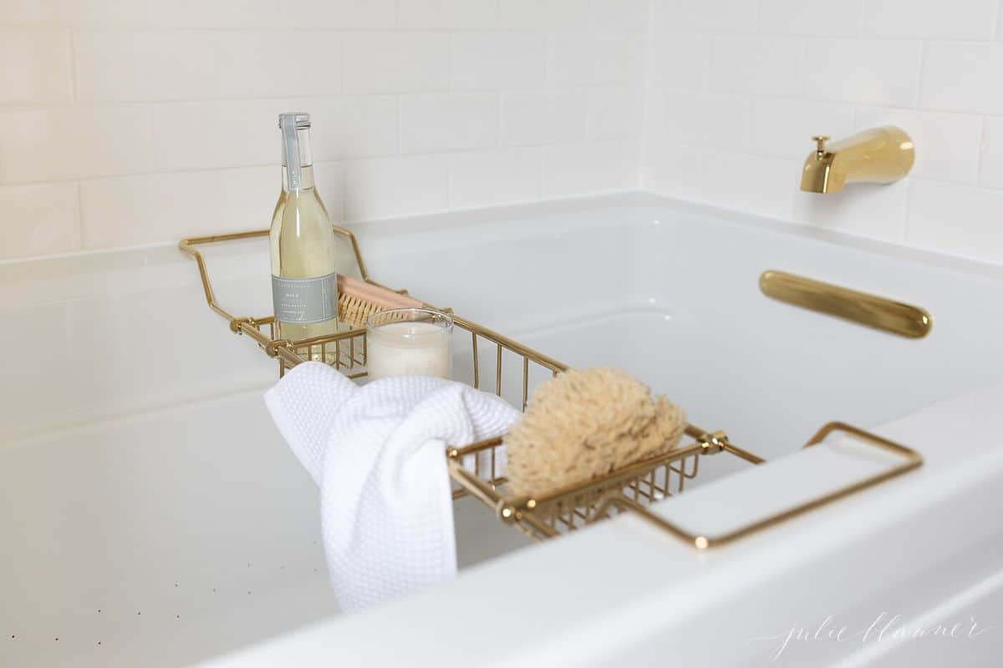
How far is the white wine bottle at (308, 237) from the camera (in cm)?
103.1
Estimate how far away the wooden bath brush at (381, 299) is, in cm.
110.3
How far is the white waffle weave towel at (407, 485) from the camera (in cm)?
66.3
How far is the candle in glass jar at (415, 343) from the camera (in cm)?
90.1
